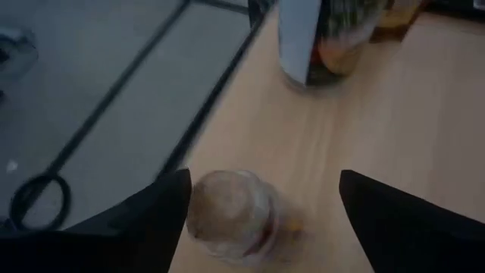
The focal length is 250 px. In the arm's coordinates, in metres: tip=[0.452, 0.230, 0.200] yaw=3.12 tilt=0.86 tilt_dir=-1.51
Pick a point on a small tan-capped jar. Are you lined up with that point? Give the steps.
Small tan-capped jar: at (231, 220)
Going straight down, the gripper lands at: (266, 181)
Gap right in the picture ≈ -0.015 m
Gap up in the picture ≈ -0.017 m
Picture right, in the arm's axes = (cos(yaw), sin(yaw)) = (cos(3.12), sin(3.12)) = (-1.000, 0.022)
Picture up, in the arm's axes = (-sin(yaw), cos(yaw)) = (-0.022, -1.000)
Move = gap right · picture right + gap up · picture up = -0.015 · (-1.000, 0.022) + (-0.017) · (-0.022, -1.000) = (0.015, 0.017) m
Target = tip + move = (0.452, 0.230) + (0.015, 0.017) = (0.467, 0.247) m
Distance to move = √(0.015² + 0.017²) = 0.023 m
Lined up (within 0.02 m)? 0.023 ≥ 0.02, so no
